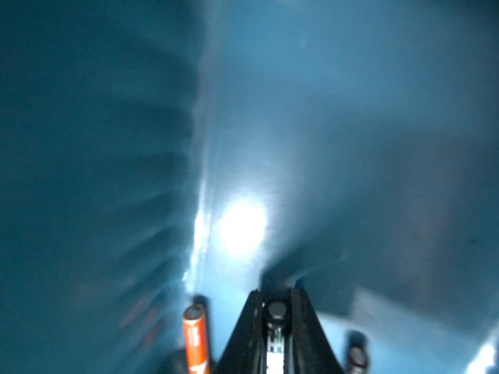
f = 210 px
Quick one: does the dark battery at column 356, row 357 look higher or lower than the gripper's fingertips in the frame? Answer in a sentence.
The dark battery at column 356, row 357 is lower in the frame.
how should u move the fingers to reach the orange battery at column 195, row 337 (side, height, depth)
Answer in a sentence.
The three-part move needed to put the fingertips on the orange battery at column 195, row 337 is 3.7 centimetres to the left, 1.2 centimetres down and 0.6 centimetres back.
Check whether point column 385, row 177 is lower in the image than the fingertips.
No.
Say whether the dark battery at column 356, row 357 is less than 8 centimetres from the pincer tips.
Yes.
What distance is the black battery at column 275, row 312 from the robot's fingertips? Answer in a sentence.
The Euclidean distance from the gripper fingertips to the black battery at column 275, row 312 is 1.1 centimetres.
